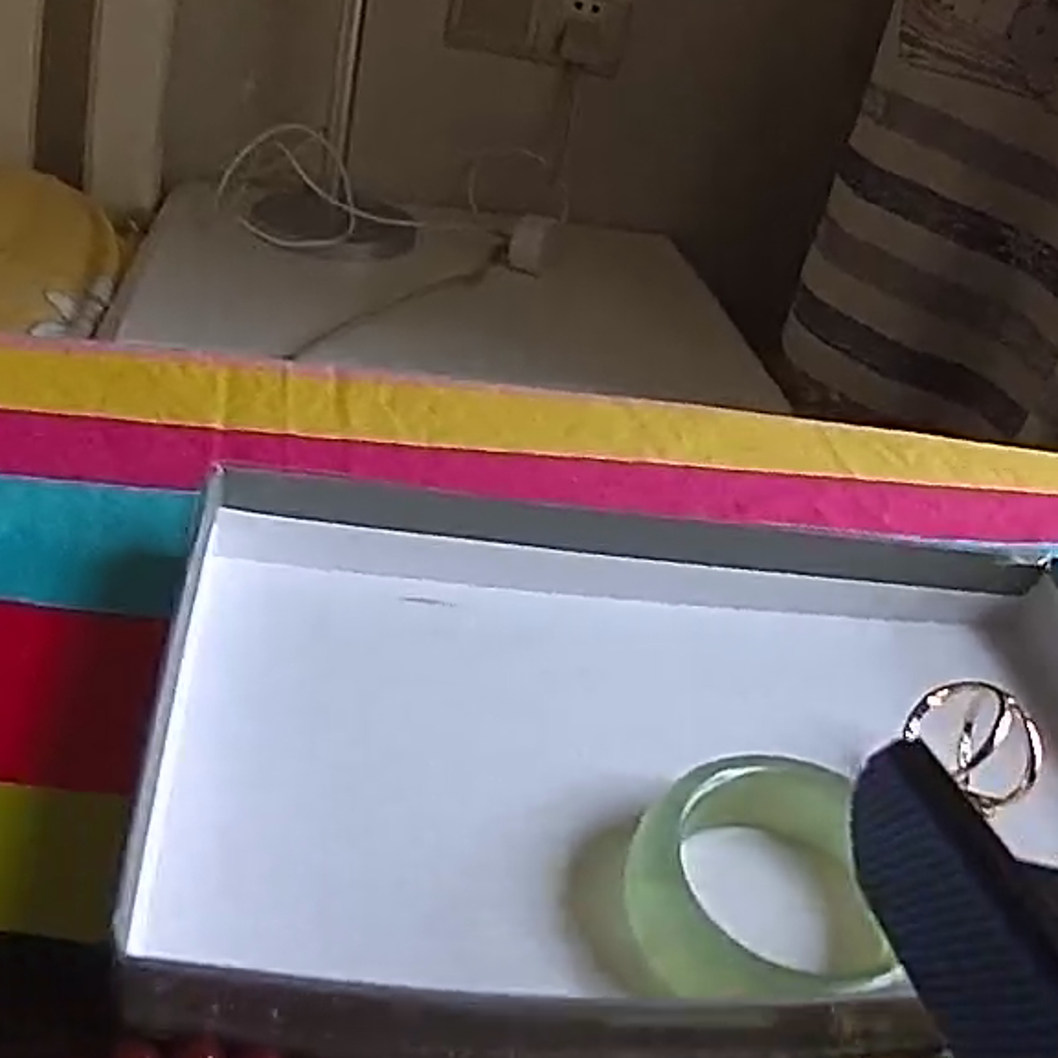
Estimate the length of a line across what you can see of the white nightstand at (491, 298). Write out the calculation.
Real span ≈ 51.5 cm
Endpoints: (135, 261), (730, 323)
Span in the image = √((730 - 135)² + (323 - 261)²) = 598 px
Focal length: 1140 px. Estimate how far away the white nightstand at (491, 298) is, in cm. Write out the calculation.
Distance from the camera = focal length × real span / span in the image = 1140 × 51.5 / 598 = 98.2 cm
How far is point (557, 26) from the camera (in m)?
1.045
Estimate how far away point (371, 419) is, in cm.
43.0
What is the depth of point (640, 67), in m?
1.067
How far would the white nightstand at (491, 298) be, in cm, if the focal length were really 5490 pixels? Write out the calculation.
Distance from the camera = focal length × real span / span in the image = 5490 × 51.5 / 598 = 472.8 cm
